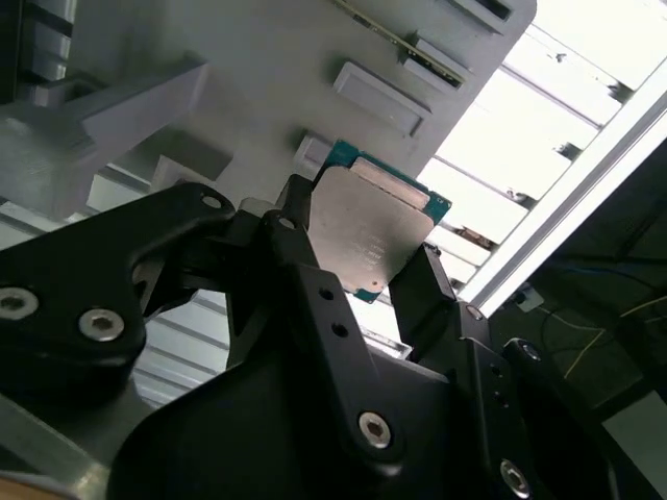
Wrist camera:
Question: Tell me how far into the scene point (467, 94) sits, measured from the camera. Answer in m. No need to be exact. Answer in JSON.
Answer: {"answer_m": 0.23}

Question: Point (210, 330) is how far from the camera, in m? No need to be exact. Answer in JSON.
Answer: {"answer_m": 0.36}

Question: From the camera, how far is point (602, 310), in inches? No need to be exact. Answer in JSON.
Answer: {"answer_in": 51}

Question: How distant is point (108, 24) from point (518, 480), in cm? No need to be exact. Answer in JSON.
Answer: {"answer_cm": 28}

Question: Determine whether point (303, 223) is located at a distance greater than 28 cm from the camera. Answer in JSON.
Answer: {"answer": false}

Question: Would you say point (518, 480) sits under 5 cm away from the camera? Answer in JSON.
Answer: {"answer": false}

